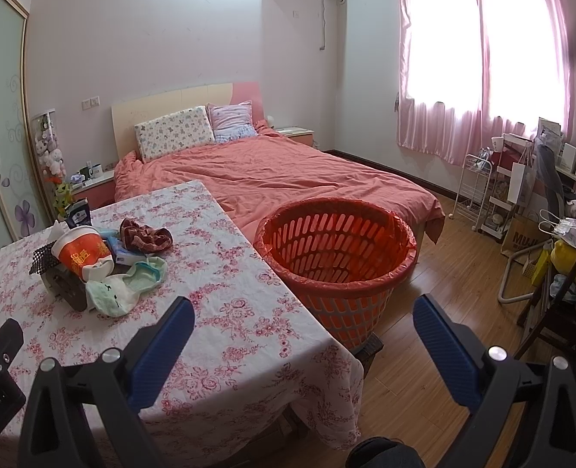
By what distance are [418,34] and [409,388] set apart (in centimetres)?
289.4

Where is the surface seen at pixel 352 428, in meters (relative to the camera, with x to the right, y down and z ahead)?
(0.093, 0.297, 0.314)

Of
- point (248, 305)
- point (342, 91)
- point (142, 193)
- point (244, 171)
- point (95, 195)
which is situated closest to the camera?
point (248, 305)

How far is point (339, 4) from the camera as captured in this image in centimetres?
241.0

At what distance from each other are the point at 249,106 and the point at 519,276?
276.2cm

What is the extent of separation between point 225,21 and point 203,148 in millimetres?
1410

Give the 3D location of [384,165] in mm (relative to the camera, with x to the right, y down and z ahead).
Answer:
(1117, -799, 2874)

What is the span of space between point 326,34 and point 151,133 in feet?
7.88

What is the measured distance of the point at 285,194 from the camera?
1235 millimetres

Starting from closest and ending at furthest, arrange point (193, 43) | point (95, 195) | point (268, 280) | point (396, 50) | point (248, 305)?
point (248, 305) < point (268, 280) < point (95, 195) < point (193, 43) < point (396, 50)

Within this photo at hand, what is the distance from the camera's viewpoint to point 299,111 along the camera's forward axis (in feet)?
9.62

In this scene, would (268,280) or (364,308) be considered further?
(364,308)

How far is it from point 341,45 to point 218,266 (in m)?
3.44

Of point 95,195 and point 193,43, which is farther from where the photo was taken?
point 193,43

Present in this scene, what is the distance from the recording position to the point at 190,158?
188.8 centimetres

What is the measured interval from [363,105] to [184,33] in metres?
2.17

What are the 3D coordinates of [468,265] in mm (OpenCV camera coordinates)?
(1172, 218, 1433)

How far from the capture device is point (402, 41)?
6.531 ft

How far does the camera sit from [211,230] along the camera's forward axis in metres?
0.47

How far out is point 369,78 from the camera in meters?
2.59

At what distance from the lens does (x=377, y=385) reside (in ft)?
2.91

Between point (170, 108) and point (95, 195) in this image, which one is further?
point (170, 108)

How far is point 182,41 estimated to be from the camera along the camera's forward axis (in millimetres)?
1868
